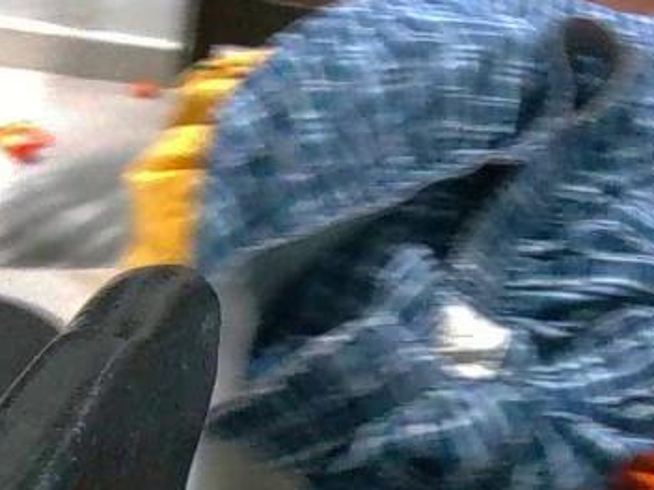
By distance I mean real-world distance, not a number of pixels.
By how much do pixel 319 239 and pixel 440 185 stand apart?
6.8cm

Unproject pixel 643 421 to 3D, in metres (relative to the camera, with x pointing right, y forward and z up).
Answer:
(0.122, 0.281, -0.068)

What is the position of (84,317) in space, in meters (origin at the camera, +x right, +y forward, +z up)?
(-0.025, 0.084, -0.008)

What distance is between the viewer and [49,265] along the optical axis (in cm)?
108.2

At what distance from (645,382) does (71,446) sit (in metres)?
0.276

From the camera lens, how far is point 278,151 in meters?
0.345

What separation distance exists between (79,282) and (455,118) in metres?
0.838

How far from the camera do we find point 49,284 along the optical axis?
1062 millimetres

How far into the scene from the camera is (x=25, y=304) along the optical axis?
0.992 m

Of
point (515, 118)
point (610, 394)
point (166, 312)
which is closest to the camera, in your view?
point (166, 312)

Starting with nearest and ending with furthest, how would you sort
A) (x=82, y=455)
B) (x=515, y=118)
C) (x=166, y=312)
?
(x=82, y=455), (x=166, y=312), (x=515, y=118)

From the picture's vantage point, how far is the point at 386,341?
8.53 inches

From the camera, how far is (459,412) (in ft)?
0.683

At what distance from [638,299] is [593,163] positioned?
9.0 centimetres

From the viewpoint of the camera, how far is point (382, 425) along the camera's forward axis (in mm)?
209

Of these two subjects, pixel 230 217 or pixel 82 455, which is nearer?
pixel 82 455

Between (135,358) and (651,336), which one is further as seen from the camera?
(651,336)

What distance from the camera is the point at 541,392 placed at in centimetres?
29.0

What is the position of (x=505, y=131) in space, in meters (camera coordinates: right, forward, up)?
(0.085, 0.358, 0.054)

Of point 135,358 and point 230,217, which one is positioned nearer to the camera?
point 135,358

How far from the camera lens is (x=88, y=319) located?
83mm

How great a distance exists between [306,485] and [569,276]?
0.158 m

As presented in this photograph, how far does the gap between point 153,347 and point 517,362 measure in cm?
23.8
